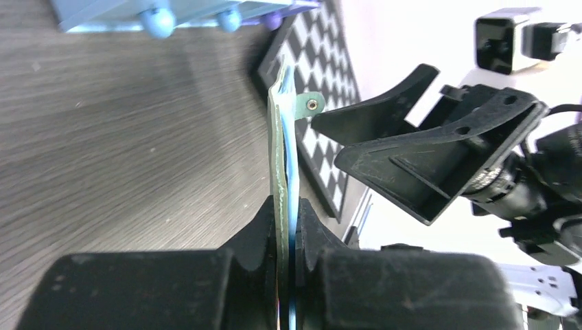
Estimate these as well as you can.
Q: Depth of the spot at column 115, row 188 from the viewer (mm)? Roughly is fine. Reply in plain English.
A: The range from the camera to the spot at column 115, row 188 is 185 millimeters.
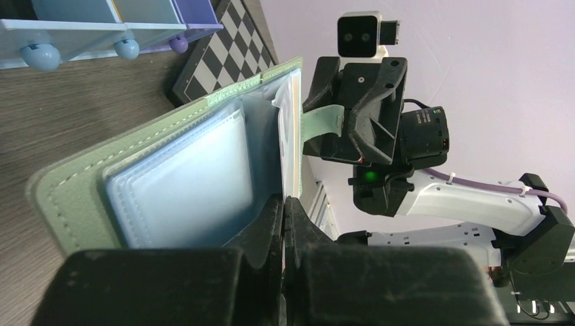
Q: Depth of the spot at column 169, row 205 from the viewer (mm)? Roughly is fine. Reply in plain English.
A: The range from the camera to the spot at column 169, row 205 is 93 millimeters.
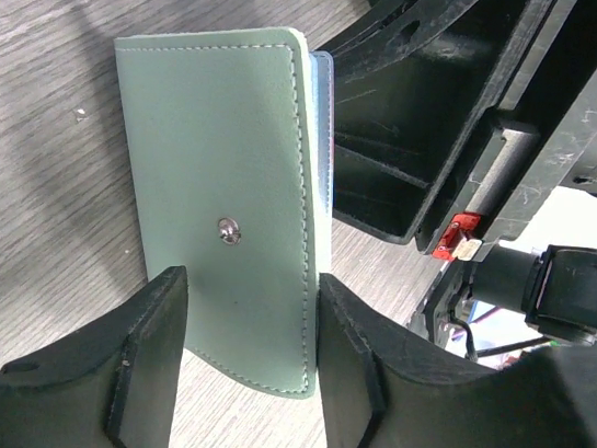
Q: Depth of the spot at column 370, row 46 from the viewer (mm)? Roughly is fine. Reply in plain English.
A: The range from the camera to the spot at column 370, row 46 is 133 millimeters.
